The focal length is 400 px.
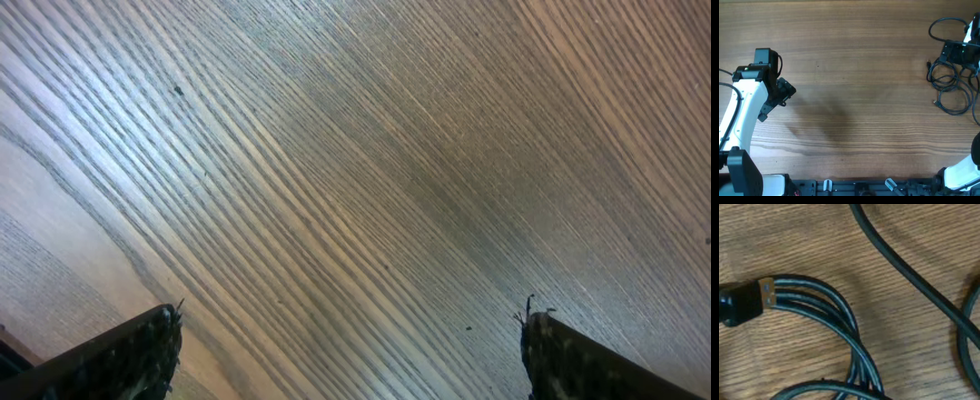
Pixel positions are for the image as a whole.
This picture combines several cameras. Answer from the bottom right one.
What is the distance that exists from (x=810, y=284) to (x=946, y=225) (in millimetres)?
83

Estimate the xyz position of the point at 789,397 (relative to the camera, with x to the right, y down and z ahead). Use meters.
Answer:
(-0.032, 0.051, 0.209)

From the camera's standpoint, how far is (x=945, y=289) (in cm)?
23.3

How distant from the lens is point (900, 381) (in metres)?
0.231

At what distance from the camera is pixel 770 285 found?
19.5 cm

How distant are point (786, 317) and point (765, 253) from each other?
38 mm

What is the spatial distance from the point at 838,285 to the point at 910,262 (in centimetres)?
4.2

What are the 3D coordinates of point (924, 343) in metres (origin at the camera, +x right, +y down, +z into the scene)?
(0.041, 0.023, 0.232)

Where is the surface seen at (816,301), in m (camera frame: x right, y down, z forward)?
(-0.018, 0.000, 0.212)

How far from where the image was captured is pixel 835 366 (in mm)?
226

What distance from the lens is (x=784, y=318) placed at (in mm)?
220

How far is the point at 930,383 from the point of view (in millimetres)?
234

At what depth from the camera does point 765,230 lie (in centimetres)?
21.7

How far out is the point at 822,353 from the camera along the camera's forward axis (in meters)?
0.224

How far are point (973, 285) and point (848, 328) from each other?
0.075m

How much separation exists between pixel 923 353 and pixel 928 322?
0.057 feet

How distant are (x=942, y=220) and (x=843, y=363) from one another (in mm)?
97

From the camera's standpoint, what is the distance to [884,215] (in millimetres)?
226
